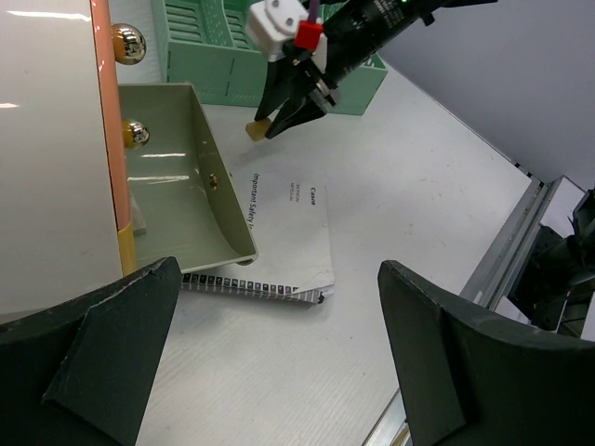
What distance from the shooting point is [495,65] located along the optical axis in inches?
27.36

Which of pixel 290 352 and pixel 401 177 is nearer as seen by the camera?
pixel 290 352

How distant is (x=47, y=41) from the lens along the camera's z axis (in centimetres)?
15.1

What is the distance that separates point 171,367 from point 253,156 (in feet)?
0.930

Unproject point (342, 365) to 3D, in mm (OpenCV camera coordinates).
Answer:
(53, 142, 372)

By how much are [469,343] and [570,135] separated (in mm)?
799

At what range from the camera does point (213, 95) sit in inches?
20.01

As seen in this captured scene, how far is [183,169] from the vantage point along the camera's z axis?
420 mm

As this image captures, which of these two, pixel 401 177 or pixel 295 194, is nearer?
pixel 295 194

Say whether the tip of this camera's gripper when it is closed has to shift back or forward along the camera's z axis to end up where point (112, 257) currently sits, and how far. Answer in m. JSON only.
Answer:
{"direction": "forward", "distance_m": 0.049}

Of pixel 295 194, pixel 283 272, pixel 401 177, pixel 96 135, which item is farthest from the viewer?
pixel 401 177

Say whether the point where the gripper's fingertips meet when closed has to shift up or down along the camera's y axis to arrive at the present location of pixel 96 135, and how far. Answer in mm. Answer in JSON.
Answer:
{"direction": "up", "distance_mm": 58}

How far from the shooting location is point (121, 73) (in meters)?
0.498

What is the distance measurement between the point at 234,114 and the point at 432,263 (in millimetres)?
346

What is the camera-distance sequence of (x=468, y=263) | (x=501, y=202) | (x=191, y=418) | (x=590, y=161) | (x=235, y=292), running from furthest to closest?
(x=590, y=161)
(x=501, y=202)
(x=468, y=263)
(x=235, y=292)
(x=191, y=418)

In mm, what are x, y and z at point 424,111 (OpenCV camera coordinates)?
(258, -221, 700)

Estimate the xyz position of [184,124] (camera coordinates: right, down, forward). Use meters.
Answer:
(-0.117, -0.113, 0.402)

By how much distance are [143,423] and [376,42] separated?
402mm

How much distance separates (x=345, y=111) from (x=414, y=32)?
314mm

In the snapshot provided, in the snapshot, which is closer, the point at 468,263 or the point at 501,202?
the point at 468,263

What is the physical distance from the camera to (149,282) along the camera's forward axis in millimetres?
120

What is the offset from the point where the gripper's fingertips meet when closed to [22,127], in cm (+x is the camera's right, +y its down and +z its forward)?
(-10.6, -5.8, 0.1)

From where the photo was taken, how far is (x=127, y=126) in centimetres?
27.0

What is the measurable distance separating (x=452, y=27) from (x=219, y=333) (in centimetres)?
72.4

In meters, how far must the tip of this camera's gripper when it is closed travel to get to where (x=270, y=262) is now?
0.245

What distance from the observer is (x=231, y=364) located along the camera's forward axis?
0.338m

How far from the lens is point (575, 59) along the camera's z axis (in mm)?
620
